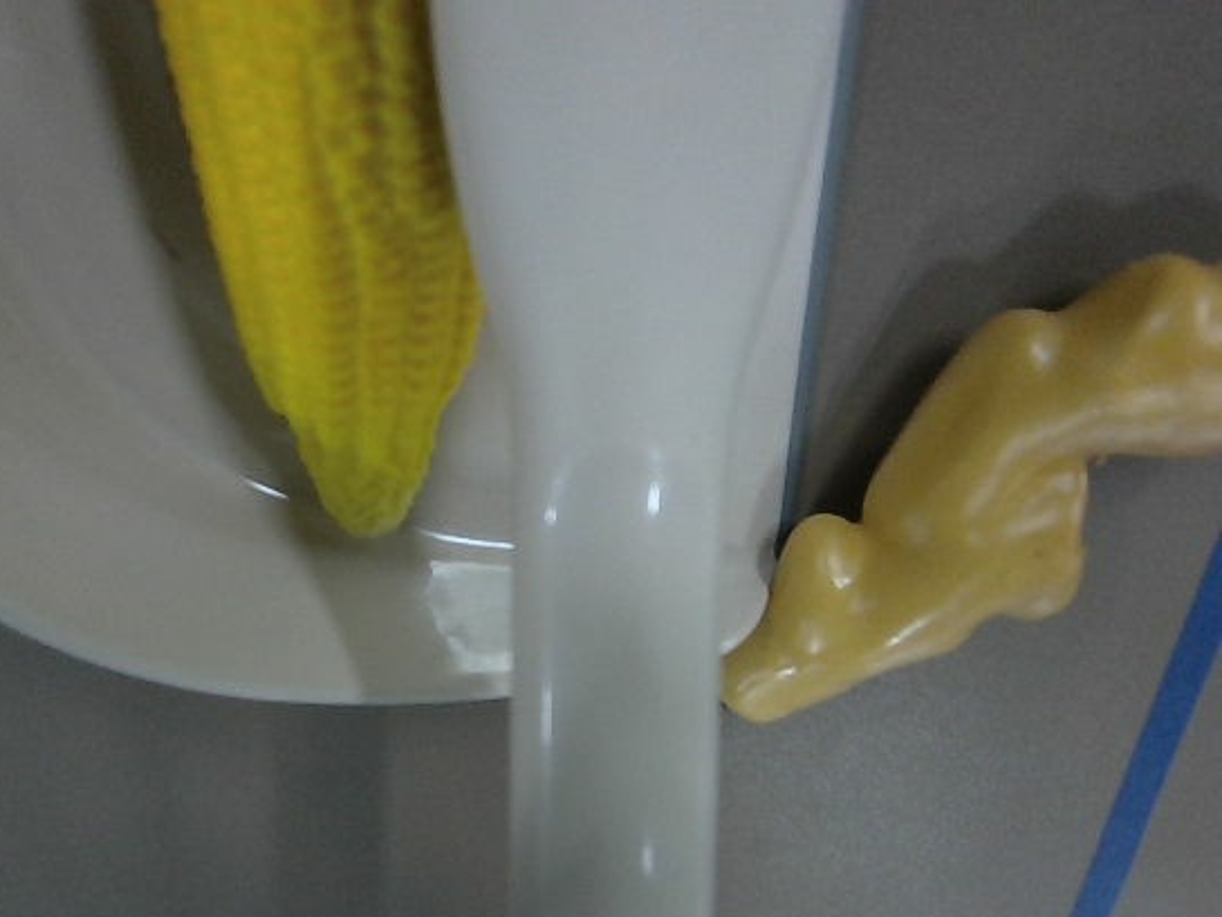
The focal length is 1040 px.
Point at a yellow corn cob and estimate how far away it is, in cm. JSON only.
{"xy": [308, 95], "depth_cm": 12.6}
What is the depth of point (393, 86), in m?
0.127
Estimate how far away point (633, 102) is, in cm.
8.7
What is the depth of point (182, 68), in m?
0.133
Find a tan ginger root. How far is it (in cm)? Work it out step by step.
Position in the image: (965, 539)
Endpoints: (908, 423), (1075, 589)
Span in pixels = sqrt((1075 - 908)^2 + (589 - 423)^2) = 235 px
True span ≈ 4.6 cm
Depth = focal length * true span / span in pixels = 1040 * 4.6 / 235 = 20.4 cm
